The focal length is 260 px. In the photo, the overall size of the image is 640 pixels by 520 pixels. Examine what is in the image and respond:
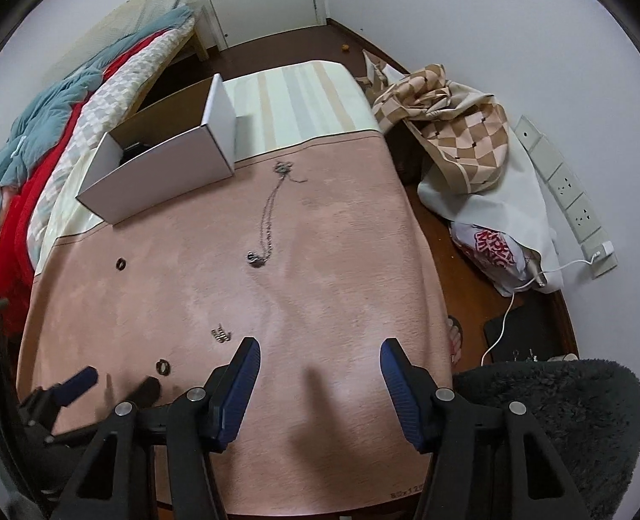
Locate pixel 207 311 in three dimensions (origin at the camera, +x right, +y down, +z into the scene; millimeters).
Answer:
(-89, 40, 190)

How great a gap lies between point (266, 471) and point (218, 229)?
0.201m

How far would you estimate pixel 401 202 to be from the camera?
21.4 cm

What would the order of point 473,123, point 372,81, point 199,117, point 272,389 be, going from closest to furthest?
1. point 272,389
2. point 199,117
3. point 473,123
4. point 372,81

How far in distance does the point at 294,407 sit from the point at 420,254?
15.2 cm

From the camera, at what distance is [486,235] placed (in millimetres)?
489

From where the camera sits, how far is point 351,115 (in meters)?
0.264

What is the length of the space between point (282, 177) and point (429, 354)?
19.6cm

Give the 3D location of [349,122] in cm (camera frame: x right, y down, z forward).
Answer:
(3.2, -15.2, 25.9)

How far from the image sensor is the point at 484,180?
1.620 ft

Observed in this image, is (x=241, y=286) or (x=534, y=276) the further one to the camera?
(x=534, y=276)

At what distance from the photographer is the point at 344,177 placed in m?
0.227

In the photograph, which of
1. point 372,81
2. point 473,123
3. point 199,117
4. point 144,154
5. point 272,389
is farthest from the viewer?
point 372,81

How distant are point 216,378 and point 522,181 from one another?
0.732 m

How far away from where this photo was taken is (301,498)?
0.125 m

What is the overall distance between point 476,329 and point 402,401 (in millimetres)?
613

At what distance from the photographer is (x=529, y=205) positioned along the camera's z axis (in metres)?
0.461

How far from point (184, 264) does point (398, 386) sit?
201 millimetres

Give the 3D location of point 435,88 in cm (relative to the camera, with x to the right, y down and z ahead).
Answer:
(30.1, -45.9, 53.2)

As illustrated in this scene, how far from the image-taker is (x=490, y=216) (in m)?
0.496

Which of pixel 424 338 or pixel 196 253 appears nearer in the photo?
pixel 424 338

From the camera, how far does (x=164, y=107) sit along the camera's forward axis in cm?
24.4

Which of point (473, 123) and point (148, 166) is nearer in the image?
point (148, 166)
